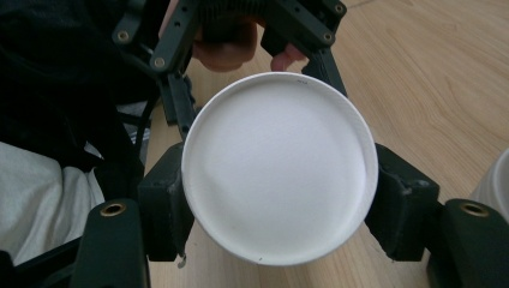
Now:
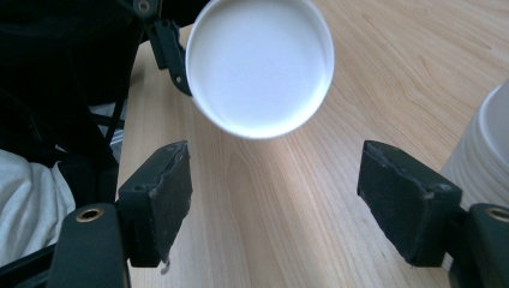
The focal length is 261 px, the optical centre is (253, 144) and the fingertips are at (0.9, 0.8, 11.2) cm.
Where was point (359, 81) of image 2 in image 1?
[380, 102]
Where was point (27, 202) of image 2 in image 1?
[60, 207]
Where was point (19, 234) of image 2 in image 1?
[53, 239]
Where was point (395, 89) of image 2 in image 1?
[417, 112]
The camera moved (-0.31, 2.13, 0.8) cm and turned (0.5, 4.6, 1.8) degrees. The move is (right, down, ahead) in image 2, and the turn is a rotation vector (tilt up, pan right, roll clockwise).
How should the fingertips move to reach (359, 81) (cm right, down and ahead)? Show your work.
In image 1: (380, 102)
Lens distortion: small
Corrected for the turn = (380, 102) rotated by (-0.5, -4.6, -1.8) degrees = (354, 102)
Parallax in y = 102 − 81 = 21 px
Pixels from centre = 102 − 144 = -42 px
Depth = (focal length × move down − pixels from centre × move ahead) ÷ parallax = (261 × 2.13 − (-42) × 0.8) ÷ 21 = (555.93 − (-33.6)) ÷ 21 = 589.53 ÷ 21 = 28.1 cm
Right of the camera = (x − centre x) × depth ÷ focal length = (359 − 253) × 28.1 ÷ 261 = 11.4 cm
Down from the camera = (y − centre y) × depth ÷ focal length = (81 − 144) × 28.1 ÷ 261 = -6.8 cm
Offset = (right, down, depth) − fingertips = (11.4, -6.8, 28.1) − (0.9, 0.8, 11.2) = (10.5, -7.6, 16.9) cm
Between the fingers? no
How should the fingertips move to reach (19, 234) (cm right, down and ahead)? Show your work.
In image 1: (53, 239)
Lens distortion: small
Corrected for the turn = (53, 239) rotated by (-0.5, -4.6, -1.8) degrees = (20, 255)
Parallax in y = 255 − 234 = 21 px
Pixels from centre = 255 − 144 = 111 px
Depth = (focal length × move down − pixels from centre × move ahead) ÷ parallax = (261 × 2.13 − 111 × 0.8) ÷ 21 = (555.93 − 88.8) ÷ 21 = 467.13 ÷ 21 = 22.2 cm
Right of the camera = (x − centre x) × depth ÷ focal length = (19 − 253) × 22.2 ÷ 261 = -19.9 cm
Down from the camera = (y − centre y) × depth ÷ focal length = (234 − 144) × 22.2 ÷ 261 = 7.7 cm
Offset = (right, down, depth) − fingertips = (-19.9, 7.7, 22.2) − (0.9, 0.8, 11.2) = (-20.8, 6.9, 11.0) cm
Between the fingers? no
